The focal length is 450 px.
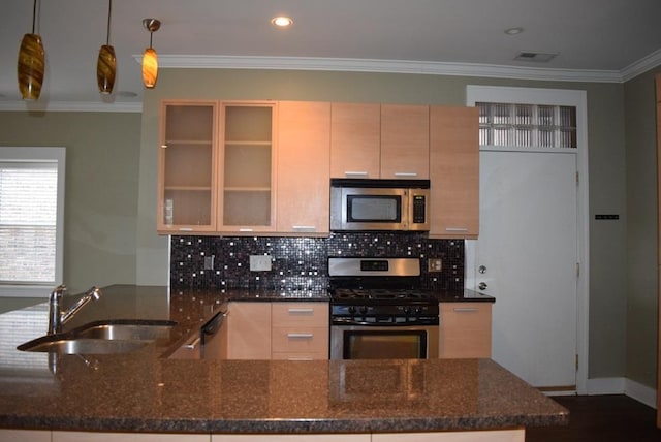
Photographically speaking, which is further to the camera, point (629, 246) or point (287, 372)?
point (629, 246)

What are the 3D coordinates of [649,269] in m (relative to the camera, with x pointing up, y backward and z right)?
(-0.38, -3.52, 2.49)

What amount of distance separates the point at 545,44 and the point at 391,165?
1.39m

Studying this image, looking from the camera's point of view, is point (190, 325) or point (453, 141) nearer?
point (190, 325)

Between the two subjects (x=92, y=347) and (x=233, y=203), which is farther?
(x=233, y=203)

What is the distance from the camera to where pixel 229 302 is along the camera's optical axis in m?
3.00

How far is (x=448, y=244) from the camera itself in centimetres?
363

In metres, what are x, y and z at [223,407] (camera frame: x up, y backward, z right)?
(-0.44, -1.05, -0.25)

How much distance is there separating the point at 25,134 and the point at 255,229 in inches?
125

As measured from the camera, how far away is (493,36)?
310cm

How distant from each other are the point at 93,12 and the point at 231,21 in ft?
2.81

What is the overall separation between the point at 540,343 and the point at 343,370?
114 inches

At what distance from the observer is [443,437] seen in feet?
3.65

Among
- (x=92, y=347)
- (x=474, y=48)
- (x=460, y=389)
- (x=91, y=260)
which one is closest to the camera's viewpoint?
(x=460, y=389)

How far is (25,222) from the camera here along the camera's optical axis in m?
4.71

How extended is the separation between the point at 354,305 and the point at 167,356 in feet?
5.26

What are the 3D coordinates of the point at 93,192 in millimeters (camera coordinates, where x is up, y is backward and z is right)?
(296, -4680, -2466)

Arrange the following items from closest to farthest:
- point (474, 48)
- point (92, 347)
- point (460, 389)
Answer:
point (460, 389) < point (92, 347) < point (474, 48)

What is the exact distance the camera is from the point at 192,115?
3.34 meters

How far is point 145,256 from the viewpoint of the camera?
3525mm

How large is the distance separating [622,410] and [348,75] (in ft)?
10.8

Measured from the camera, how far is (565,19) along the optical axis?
9.30ft

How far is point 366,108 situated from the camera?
3.30 metres
